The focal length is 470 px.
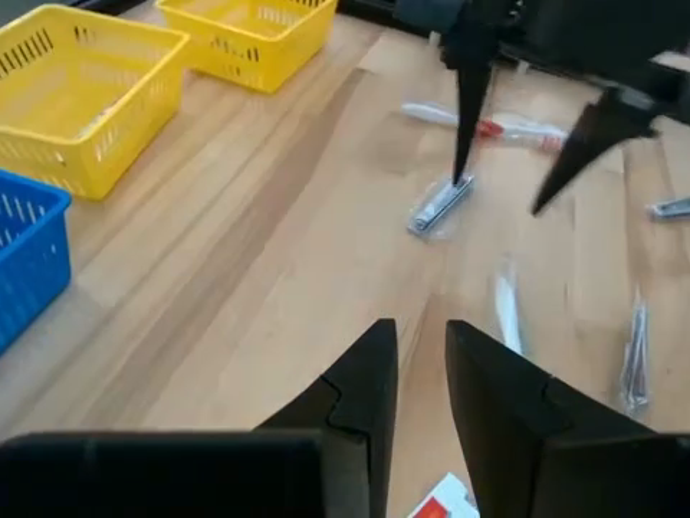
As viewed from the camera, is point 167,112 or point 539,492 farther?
point 167,112

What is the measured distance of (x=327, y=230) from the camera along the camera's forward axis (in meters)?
0.320

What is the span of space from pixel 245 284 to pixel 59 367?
0.100 m

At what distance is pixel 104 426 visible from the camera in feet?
0.728

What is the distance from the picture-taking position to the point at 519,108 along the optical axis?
1.506 ft

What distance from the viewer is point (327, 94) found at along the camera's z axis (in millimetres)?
435

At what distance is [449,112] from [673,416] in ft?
0.998

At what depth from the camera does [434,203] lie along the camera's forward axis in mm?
344

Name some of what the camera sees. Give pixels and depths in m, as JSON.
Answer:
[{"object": "silvery tube", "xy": [437, 206], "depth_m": 0.341}]

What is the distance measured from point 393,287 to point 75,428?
0.180m

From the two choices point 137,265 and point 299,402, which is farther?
point 137,265

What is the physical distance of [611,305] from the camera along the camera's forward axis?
300 mm

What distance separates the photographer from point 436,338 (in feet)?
0.886

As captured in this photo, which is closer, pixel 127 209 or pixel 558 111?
pixel 127 209

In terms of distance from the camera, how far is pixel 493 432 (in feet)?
0.232

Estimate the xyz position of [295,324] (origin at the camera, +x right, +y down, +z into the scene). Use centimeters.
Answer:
(-2.8, 3.7, 26.8)

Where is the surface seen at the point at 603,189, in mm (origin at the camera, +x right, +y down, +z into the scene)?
(223, -60, 386)

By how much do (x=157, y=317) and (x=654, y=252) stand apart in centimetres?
35.2
